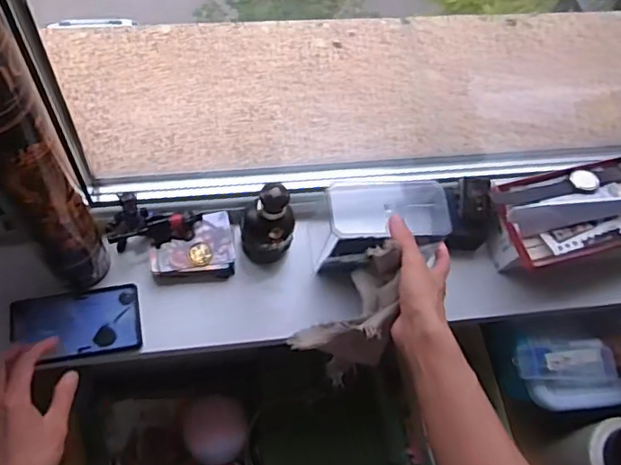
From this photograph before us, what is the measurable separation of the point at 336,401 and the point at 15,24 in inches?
26.41

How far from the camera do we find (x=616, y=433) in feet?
2.317

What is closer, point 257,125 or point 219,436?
point 257,125

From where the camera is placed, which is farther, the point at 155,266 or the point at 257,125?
the point at 257,125

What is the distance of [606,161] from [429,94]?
23.7cm

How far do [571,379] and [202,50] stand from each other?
2.142 ft

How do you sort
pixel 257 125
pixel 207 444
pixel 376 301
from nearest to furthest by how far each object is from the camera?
pixel 376 301 → pixel 257 125 → pixel 207 444

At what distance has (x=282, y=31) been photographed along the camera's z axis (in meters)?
0.827

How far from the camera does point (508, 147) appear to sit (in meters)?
0.783

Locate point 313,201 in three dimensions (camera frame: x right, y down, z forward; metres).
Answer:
(0.002, -0.038, 0.687)

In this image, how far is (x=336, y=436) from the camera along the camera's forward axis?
84.2 cm

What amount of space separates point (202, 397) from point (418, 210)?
0.451 m

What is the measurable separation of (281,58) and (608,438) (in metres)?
0.636

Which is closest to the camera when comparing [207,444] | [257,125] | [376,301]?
[376,301]

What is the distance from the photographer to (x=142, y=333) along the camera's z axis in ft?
2.021

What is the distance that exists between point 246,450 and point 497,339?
1.292 feet

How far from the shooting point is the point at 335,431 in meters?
0.845

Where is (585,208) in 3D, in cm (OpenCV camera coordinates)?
(30.9, -2.9, 66.8)

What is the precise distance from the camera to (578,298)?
2.361 ft

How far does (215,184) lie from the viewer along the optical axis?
68.1cm

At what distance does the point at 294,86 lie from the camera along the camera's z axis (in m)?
0.780

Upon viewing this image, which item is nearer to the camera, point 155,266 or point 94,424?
point 155,266

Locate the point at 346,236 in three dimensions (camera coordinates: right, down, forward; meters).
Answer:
(0.036, 0.003, 0.593)
